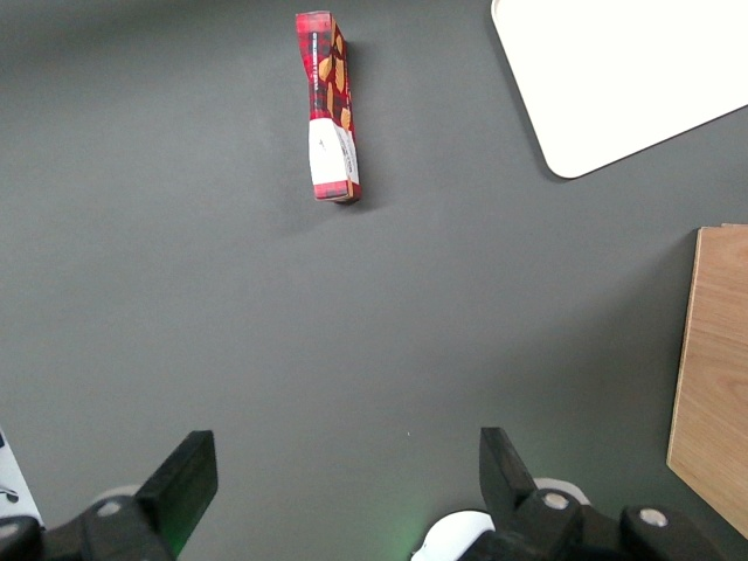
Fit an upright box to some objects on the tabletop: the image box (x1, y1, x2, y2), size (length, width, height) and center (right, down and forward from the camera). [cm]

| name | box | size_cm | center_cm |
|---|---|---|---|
| red snack box | [296, 12, 361, 202] | [21.5, 5.2, 9.2] | [-5.3, -20.9, 58.1] |

